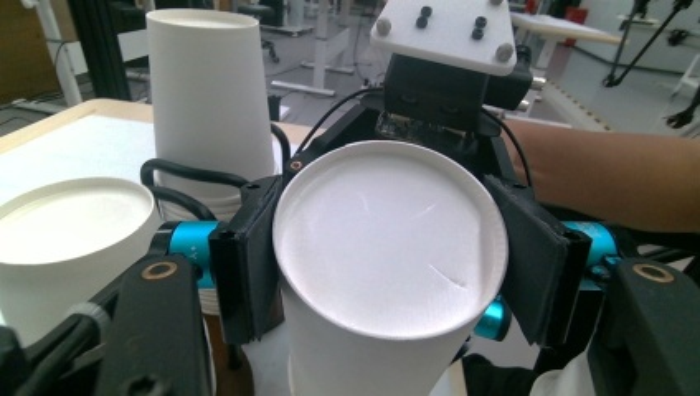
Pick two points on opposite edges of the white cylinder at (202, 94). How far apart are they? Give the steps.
Real size ≈ 5.7 cm
Edge pixels: (152, 98), (264, 90)
Size in pixels = √((264 − 152)² + (98 − 90)²) = 112 px
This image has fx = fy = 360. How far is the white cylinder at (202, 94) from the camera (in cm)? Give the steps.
Depth = focal length × real size ÷ size in pixels = 360 × 5.7 ÷ 112 = 18.3 cm
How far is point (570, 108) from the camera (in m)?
3.055
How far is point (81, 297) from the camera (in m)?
0.119
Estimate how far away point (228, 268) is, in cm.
7.5
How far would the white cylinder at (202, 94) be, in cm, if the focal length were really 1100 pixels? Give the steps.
Depth = focal length × real size ÷ size in pixels = 1100 × 5.7 ÷ 112 = 56.0 cm
